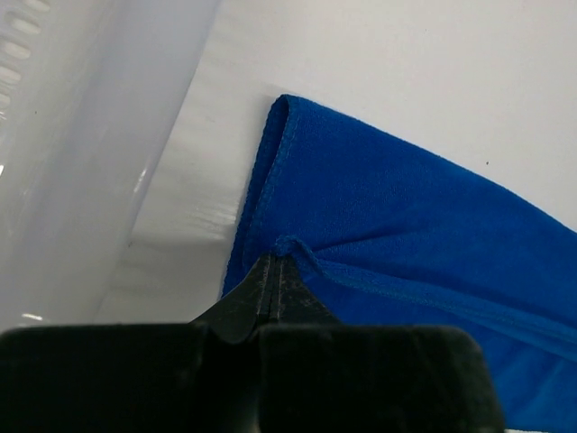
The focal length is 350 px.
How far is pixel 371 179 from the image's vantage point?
188 millimetres

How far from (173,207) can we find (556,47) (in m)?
0.309

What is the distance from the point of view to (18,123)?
12.6cm

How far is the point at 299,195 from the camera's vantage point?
17.4 cm

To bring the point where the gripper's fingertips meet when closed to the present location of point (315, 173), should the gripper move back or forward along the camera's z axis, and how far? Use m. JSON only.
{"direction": "forward", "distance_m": 0.028}

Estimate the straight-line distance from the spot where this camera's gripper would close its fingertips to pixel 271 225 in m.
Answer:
0.024

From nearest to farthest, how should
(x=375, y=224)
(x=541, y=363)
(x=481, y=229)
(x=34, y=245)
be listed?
(x=34, y=245) → (x=375, y=224) → (x=481, y=229) → (x=541, y=363)

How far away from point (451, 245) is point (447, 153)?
59 millimetres

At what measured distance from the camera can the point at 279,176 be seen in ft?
0.556

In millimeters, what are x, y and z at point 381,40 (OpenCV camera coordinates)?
(51, -103, 198)

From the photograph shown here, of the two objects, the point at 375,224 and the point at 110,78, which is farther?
the point at 375,224

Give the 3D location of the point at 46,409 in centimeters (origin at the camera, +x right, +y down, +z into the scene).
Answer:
(-2.1, 1.6, 2.9)

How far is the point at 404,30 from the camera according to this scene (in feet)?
0.671

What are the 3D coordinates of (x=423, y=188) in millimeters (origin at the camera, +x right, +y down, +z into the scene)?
(76, -19, 202)

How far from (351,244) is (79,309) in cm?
12.5

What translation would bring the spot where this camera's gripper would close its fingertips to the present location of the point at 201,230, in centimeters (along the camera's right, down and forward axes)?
(-3.4, -1.2, 0.9)

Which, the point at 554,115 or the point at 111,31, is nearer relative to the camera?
the point at 111,31

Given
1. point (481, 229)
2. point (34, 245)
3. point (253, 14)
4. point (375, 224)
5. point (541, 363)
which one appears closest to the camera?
point (34, 245)

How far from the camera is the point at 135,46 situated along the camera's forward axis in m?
0.144

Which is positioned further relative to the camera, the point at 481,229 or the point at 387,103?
the point at 481,229

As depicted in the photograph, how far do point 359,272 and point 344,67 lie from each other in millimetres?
110

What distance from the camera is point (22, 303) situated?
0.131 metres

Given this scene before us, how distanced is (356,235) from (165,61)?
4.77 inches

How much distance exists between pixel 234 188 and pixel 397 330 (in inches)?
5.44

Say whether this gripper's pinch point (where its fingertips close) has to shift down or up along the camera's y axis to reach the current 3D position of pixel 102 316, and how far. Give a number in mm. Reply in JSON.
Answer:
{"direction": "down", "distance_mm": 22}

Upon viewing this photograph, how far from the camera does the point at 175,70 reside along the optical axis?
152 mm

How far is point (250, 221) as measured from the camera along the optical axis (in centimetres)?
16.6
